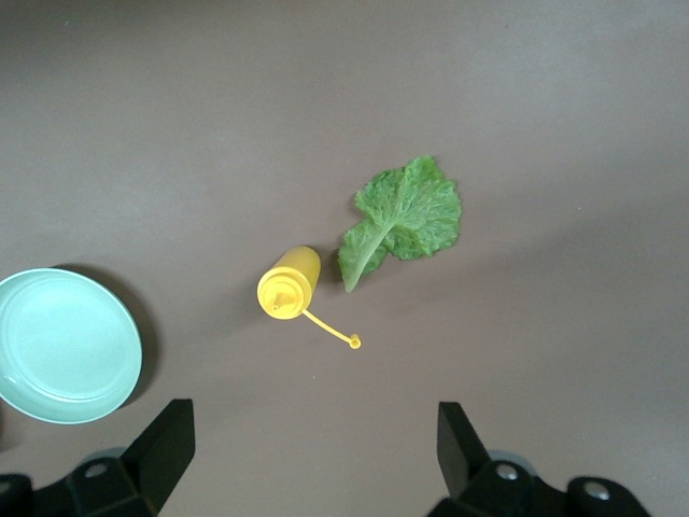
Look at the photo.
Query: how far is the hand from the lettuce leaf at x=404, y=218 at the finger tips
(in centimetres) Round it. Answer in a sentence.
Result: From the fingertips, the distance to the lettuce leaf at x=404, y=218 comes to 33cm.
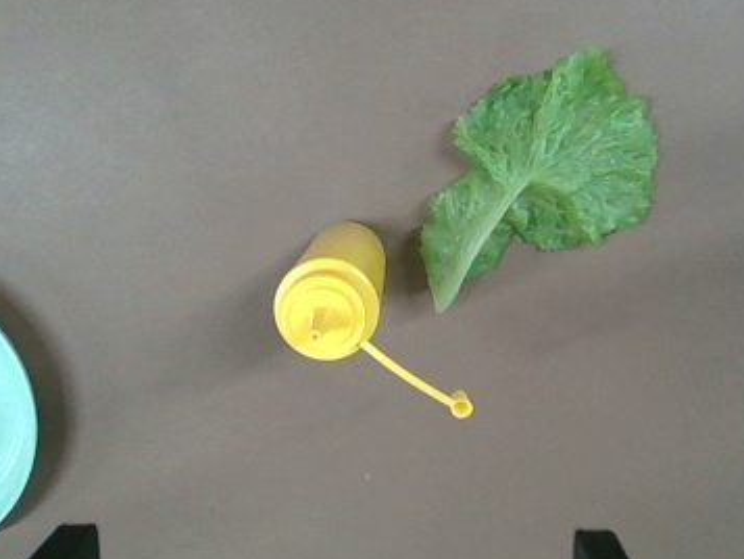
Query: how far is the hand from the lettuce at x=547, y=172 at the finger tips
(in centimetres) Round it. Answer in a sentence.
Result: From the fingertips, the distance to the lettuce at x=547, y=172 comes to 34cm.
